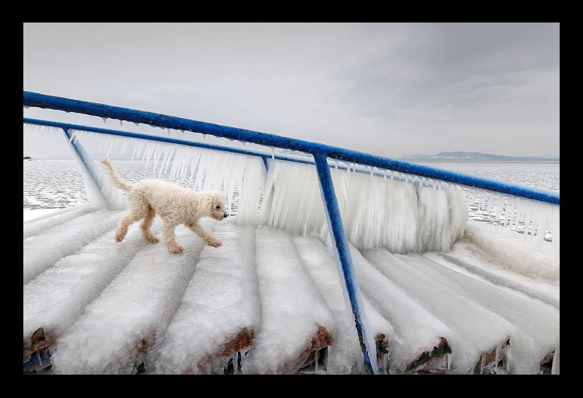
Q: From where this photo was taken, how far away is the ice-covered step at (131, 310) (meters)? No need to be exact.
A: 1.18 m
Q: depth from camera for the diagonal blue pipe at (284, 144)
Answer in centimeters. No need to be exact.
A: 111 cm
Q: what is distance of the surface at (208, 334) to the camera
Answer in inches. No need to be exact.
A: 44 in
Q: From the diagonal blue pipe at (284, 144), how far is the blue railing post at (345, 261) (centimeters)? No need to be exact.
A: 52 cm
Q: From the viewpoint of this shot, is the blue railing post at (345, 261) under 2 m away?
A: Yes
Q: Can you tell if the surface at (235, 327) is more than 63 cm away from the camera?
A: Yes
